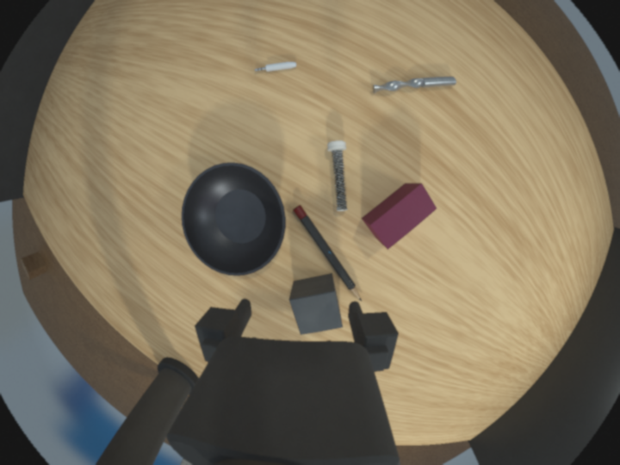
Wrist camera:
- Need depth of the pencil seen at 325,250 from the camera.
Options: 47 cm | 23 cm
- 23 cm
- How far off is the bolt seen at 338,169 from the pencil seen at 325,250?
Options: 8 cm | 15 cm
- 8 cm
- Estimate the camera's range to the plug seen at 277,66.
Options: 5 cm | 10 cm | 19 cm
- 19 cm
